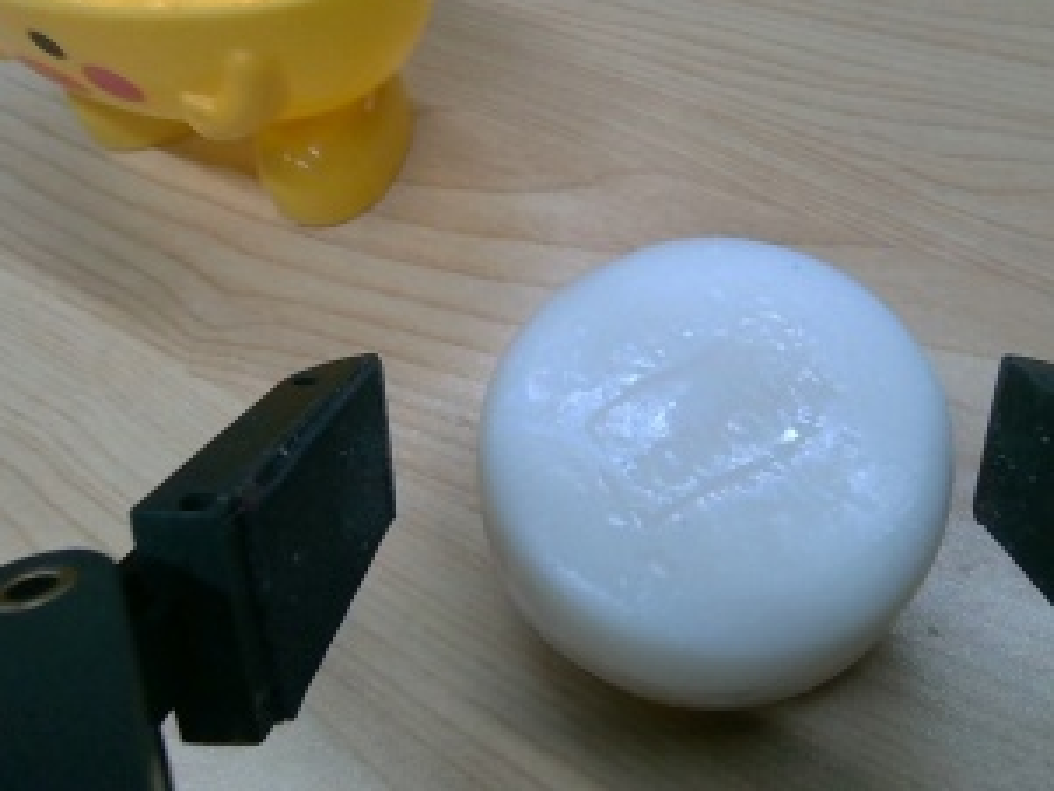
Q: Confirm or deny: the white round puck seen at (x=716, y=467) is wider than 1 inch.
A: yes
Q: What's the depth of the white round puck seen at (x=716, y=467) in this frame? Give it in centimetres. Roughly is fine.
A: roughly 10 centimetres
